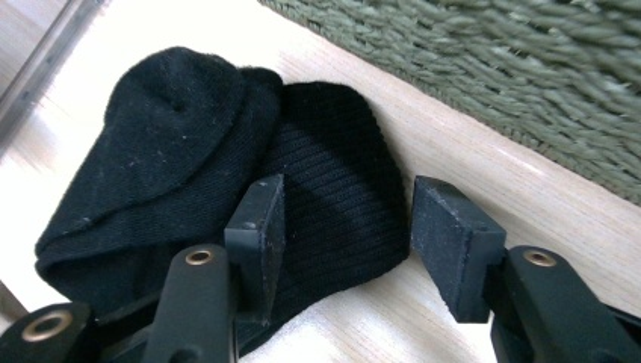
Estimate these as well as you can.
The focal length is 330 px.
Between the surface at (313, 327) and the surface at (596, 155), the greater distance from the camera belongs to the surface at (313, 327).
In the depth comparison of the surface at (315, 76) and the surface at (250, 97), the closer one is the surface at (250, 97).
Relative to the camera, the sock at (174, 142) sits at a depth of 9.2 centimetres.
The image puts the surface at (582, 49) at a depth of 7.3 centimetres.
